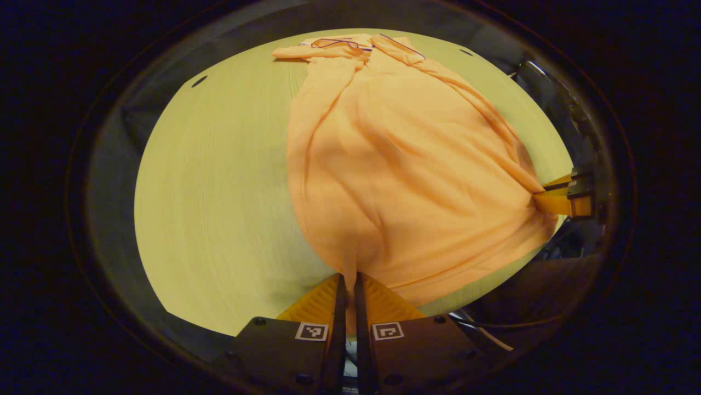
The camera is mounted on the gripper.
Operator: If I'm looking through this camera, how far away is the spot at (409, 266) (mm)?
Robot: about 135mm
Operator: Please estimate how far the spot at (248, 165) lies from the spot at (292, 245). I need it in mm.
Robot: about 101mm
Operator: The spot at (248, 165) or the spot at (266, 97), farther from camera?
Robot: the spot at (266, 97)
Operator: Estimate the distance that separates the spot at (266, 97) and the spot at (262, 93). I need it in mm.
Robot: about 20mm
Operator: Now find how far the spot at (293, 210) is from the spot at (409, 266). I need it in mm.
Robot: about 114mm
